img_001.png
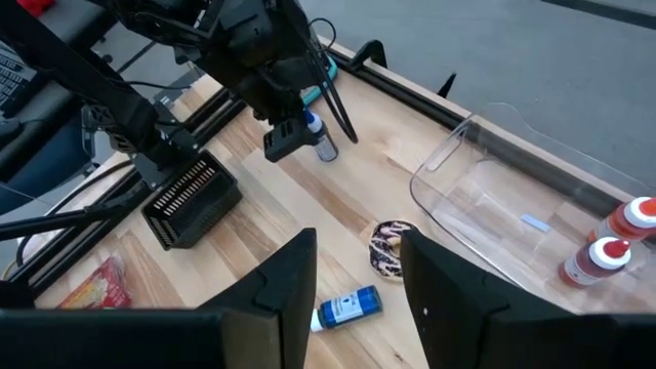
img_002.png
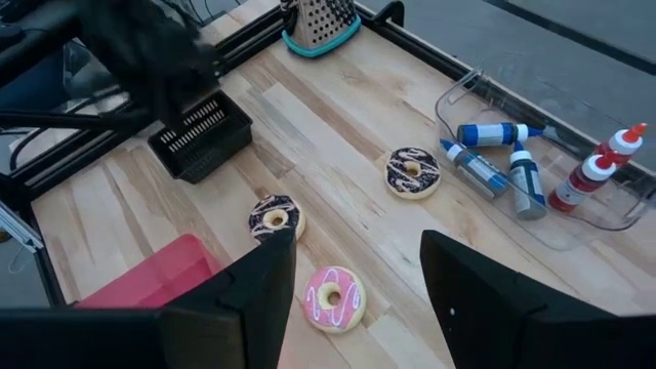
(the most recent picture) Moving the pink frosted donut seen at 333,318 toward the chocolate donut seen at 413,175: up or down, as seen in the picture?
Up
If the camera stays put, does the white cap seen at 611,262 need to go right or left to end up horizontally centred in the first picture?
Left
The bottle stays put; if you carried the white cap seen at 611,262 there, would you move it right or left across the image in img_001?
Left
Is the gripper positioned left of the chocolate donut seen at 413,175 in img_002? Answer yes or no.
Yes
